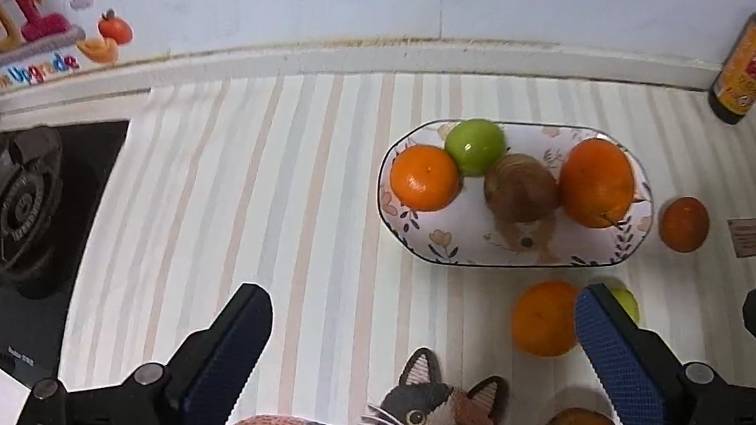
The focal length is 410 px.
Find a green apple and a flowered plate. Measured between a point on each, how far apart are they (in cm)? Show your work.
Green apple: at (476, 143), depth ≈ 37.8 cm
Flowered plate: at (464, 235), depth ≈ 38.1 cm
Difference across the image ≈ 8.5 cm
Depth difference = 38.1 - 37.8 = 0.3 cm
Distance = sqrt(difference across the image^2 + depth difference^2) = sqrt(8.5^2 + 0.3^2) = 8.5 cm
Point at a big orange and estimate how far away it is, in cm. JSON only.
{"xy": [595, 177], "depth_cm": 33.4}
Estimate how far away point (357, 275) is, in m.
0.37
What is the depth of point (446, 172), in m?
0.36
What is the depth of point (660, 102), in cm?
47.3
